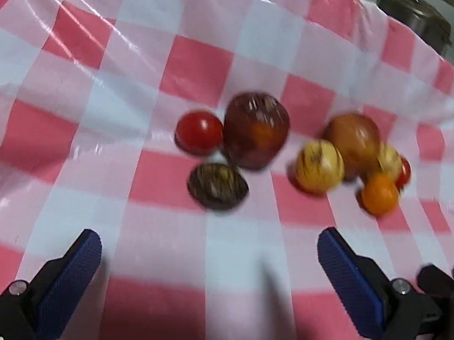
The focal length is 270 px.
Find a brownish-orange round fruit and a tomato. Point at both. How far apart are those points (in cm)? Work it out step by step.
Brownish-orange round fruit: pixel (353, 133), depth: about 22.2 cm
Tomato: pixel (198, 129), depth: about 21.5 cm
Gap in the image plane: about 14.4 cm
Depth gap = 22.2 - 21.5 = 0.7 cm
Straight-line distance = sqrt(gap in the image plane^2 + depth gap^2) = sqrt(14.4^2 + 0.7^2) = 14.4 cm
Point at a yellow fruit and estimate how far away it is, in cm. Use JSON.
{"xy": [319, 168], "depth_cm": 20.4}
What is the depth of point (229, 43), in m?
0.224
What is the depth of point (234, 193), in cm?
18.5
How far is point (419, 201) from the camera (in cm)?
26.6
